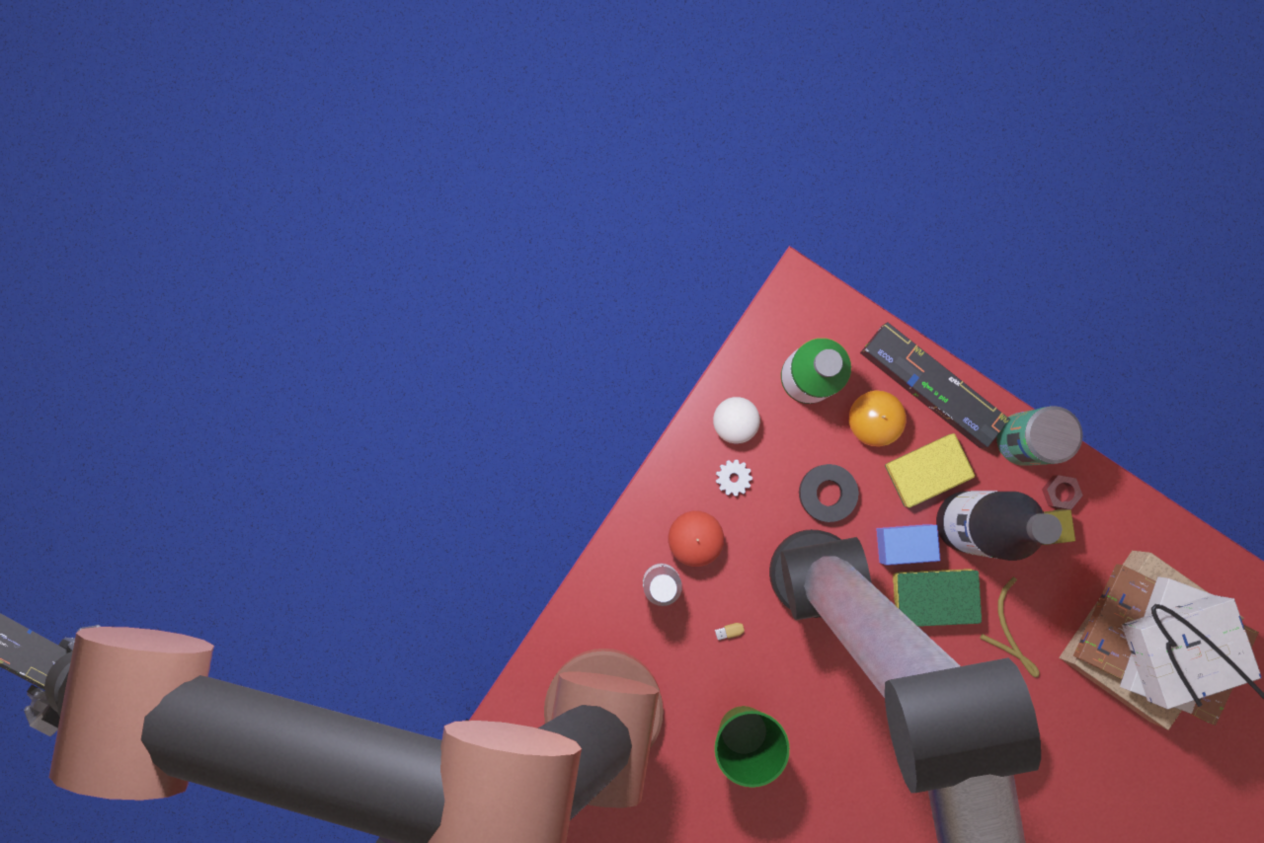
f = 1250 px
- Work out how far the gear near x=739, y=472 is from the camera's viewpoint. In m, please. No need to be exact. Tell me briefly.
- 1.5 m, roughly.
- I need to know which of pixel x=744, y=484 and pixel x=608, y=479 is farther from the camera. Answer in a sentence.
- That would be pixel x=608, y=479.
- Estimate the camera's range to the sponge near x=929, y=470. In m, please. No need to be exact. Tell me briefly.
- Approximately 1.5 m.
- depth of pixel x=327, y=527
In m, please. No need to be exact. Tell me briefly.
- Maybe 2.2 m.
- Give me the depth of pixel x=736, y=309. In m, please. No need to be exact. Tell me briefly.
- 2.2 m or so.
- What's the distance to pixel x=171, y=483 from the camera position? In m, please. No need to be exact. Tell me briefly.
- Somewhere near 2.2 m.
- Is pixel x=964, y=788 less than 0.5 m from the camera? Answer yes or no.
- No
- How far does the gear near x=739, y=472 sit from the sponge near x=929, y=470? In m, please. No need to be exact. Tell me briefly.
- 0.2 m or so.
